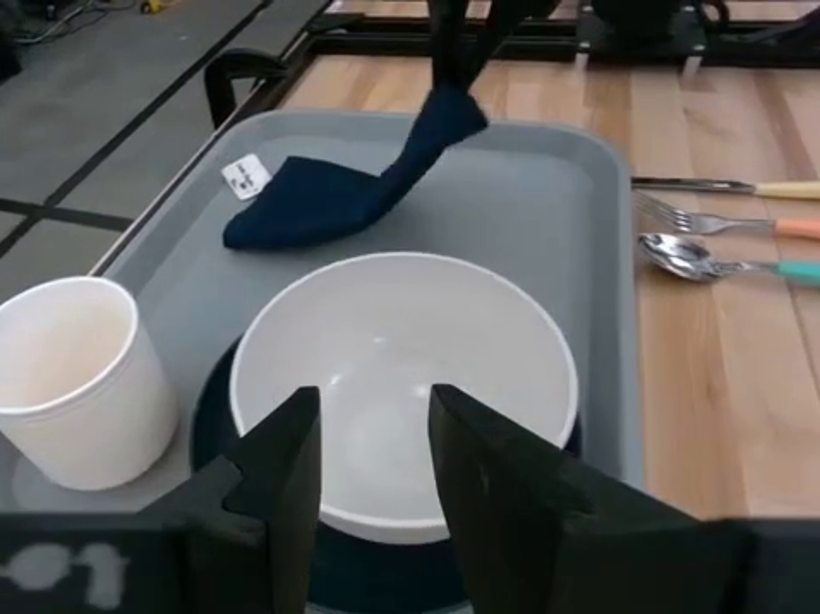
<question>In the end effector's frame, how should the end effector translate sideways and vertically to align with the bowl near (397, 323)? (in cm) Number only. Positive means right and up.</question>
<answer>+2.6, -5.4</answer>
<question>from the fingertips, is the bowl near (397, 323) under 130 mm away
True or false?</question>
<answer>False.</answer>
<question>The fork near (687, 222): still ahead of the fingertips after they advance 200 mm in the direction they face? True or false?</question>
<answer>True.</answer>
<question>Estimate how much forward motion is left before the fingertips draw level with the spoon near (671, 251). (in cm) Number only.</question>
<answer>26.8</answer>
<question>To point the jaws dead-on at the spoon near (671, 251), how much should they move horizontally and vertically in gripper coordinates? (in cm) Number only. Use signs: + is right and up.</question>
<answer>+21.9, -3.2</answer>
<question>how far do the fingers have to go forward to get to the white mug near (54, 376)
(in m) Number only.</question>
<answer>0.177</answer>
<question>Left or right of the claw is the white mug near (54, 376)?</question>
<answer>left</answer>
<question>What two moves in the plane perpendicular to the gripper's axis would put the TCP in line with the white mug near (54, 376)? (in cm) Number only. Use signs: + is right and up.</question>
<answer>-16.2, -8.1</answer>
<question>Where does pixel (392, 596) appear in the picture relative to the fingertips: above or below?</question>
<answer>Below.</answer>
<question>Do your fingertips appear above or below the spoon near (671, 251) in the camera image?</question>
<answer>Below.</answer>
